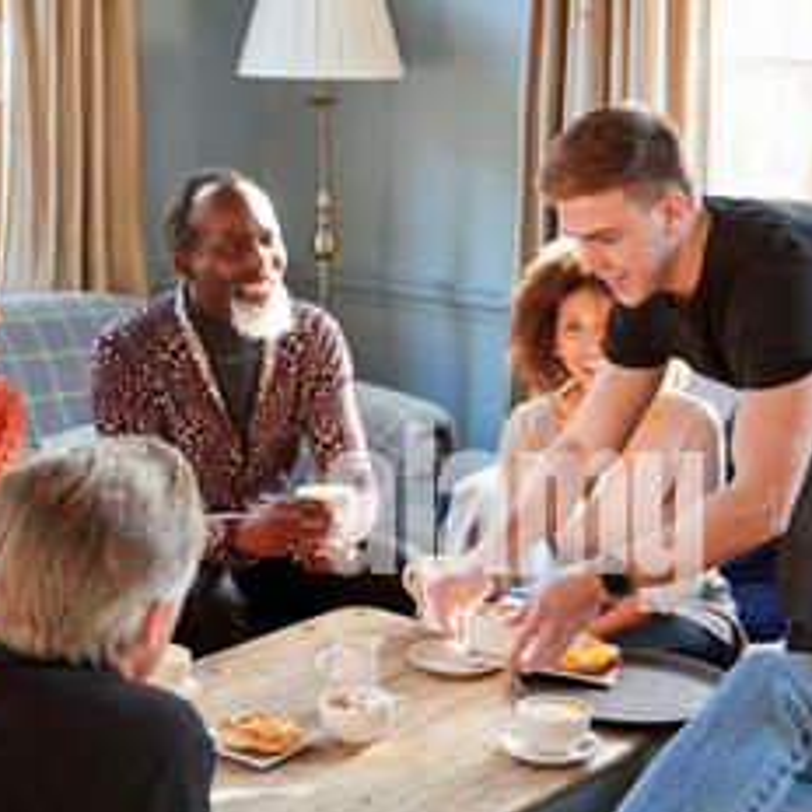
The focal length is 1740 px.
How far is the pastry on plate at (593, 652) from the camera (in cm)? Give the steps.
Edge pixels: (561, 658), (620, 658)
True size ≈ 8.5 cm
Apparent size = 620 - 561 = 59 px
Depth = focal length · true size / apparent size = 1740 · 8.5 / 59 = 250.7 cm
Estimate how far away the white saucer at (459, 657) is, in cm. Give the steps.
Edge pixels: (411, 645), (495, 672)
True size ≈ 13.0 cm
Apparent size = √((495 - 411)² + (672 - 645)²) = 88 px
Depth = focal length · true size / apparent size = 1740 · 13.0 / 88 = 257.0 cm
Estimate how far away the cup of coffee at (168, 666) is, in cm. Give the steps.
Edge pixels: (185, 646), (164, 687)
True size ≈ 6.2 cm
Apparent size = √((185 - 164)² + (687 - 646)²) = 46 px
Depth = focal length · true size / apparent size = 1740 · 6.2 / 46 = 234.5 cm
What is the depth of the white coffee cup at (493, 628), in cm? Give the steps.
Edge pixels: (490, 603), (490, 658)
True size ≈ 8.0 cm
Apparent size = 658 - 603 = 55 px
Depth = focal length · true size / apparent size = 1740 · 8.0 / 55 = 253.1 cm
